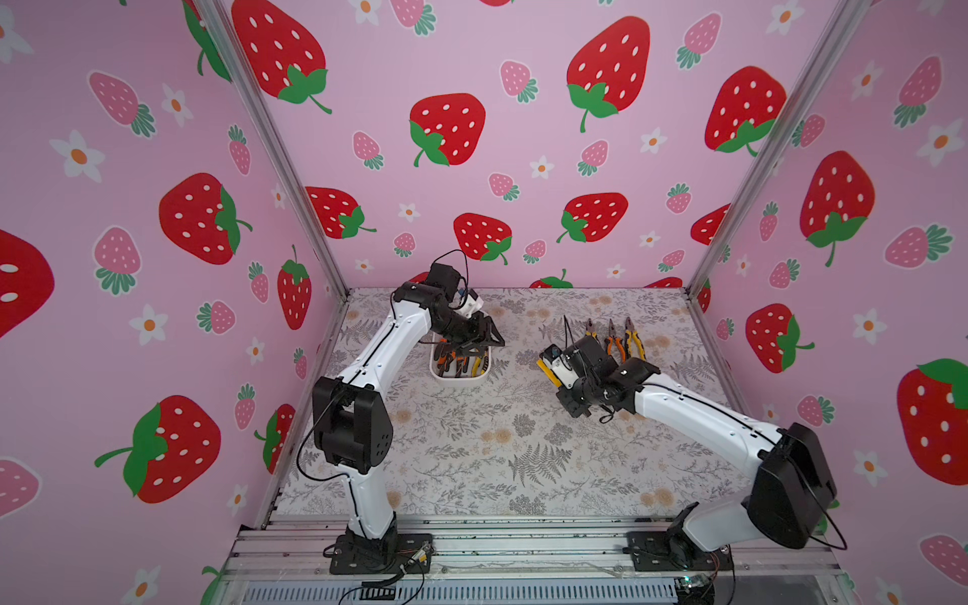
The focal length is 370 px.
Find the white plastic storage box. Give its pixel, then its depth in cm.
(442, 381), 97.2 cm
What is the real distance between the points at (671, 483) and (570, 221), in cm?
73.3
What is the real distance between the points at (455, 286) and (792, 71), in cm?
85.7
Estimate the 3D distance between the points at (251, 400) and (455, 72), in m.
0.845
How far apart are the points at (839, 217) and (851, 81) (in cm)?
25.7
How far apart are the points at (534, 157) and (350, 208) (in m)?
0.529
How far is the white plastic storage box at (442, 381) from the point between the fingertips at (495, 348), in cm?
21.3
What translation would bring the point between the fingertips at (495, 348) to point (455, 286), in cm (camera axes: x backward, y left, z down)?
9.6, 8.0, -13.3
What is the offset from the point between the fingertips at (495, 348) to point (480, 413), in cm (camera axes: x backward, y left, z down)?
-11.5, 4.0, 17.5
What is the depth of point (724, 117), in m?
0.859
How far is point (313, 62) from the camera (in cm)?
77.2
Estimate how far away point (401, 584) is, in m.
0.719
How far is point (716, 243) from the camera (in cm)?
110.9
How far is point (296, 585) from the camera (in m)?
0.722
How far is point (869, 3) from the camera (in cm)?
67.5
